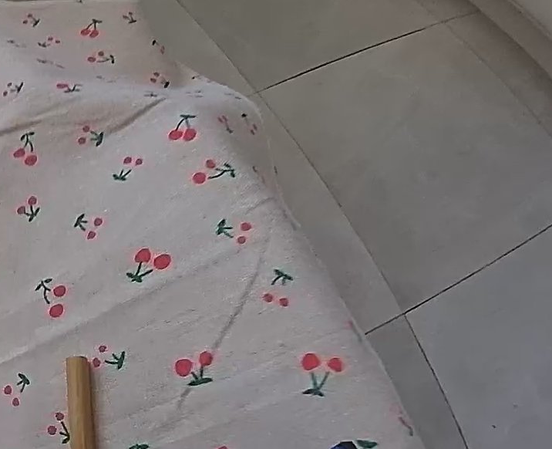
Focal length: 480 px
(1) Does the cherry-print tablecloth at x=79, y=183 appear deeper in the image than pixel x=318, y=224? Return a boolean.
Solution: false
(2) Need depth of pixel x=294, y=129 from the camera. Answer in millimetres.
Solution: approximately 521 mm
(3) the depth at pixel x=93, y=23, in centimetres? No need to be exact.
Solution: approximately 29 cm
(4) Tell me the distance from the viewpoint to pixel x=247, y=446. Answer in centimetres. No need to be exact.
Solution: approximately 14 cm
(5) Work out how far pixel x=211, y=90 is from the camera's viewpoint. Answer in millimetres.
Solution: approximately 272 mm
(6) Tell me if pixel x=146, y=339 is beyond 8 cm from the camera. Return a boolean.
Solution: true
